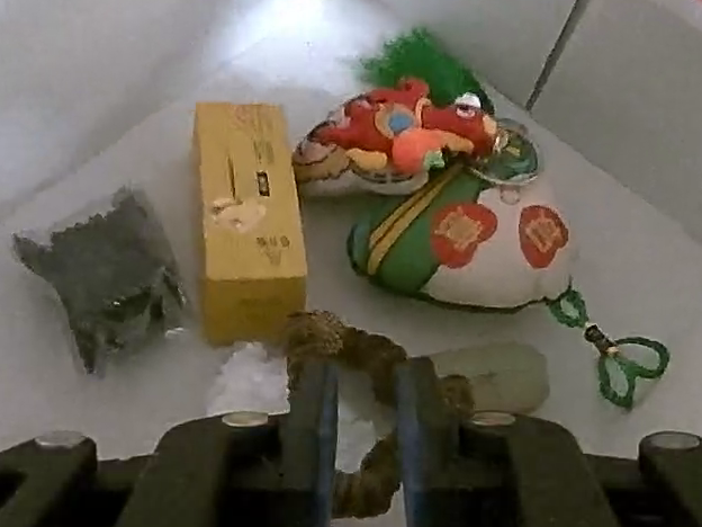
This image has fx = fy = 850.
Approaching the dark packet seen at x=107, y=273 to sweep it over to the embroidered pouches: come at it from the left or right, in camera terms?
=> Left.
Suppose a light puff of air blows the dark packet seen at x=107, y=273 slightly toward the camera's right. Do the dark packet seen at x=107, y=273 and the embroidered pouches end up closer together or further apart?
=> Closer together.
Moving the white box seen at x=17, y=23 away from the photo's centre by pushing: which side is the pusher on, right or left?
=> Right.
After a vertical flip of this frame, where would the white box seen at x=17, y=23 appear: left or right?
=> Left.
